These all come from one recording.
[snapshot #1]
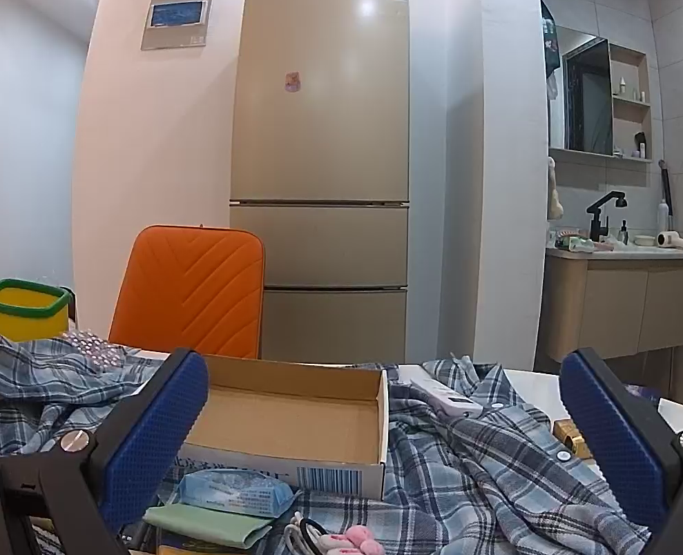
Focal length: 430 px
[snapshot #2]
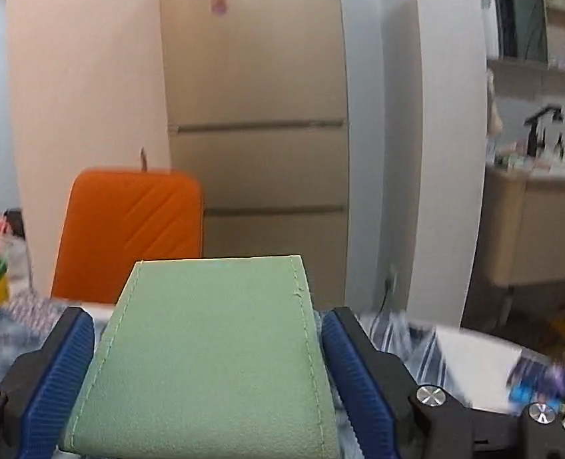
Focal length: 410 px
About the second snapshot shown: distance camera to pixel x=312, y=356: 4.6 inches
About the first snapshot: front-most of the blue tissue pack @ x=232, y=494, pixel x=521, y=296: the blue tissue pack @ x=232, y=494
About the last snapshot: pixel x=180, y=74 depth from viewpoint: 42.4 inches
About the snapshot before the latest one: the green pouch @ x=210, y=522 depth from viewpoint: 8.8 inches
